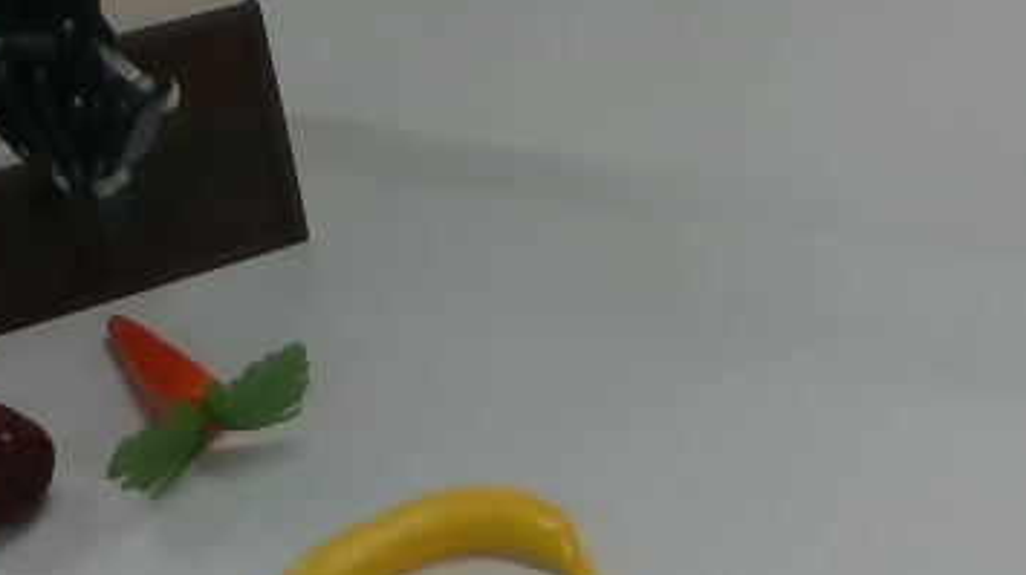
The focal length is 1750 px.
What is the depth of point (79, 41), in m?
0.80
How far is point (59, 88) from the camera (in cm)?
81.7
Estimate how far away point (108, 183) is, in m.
0.86
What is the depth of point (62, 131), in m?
0.83
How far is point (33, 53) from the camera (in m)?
0.82
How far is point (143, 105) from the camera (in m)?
0.81
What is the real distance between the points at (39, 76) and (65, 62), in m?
0.01
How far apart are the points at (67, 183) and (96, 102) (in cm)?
5.6
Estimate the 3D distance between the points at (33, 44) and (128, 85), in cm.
5.1
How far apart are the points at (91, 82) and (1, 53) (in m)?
0.05
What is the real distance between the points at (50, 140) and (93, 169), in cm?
2.6
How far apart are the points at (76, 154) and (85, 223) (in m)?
0.05
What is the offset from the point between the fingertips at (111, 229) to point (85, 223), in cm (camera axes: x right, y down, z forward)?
-1.1, -0.3, -1.1
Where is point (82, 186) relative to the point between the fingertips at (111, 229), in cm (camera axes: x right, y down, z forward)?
-0.8, -2.1, -2.8
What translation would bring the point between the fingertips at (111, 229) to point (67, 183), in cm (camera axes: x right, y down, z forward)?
-1.7, -2.2, -2.3
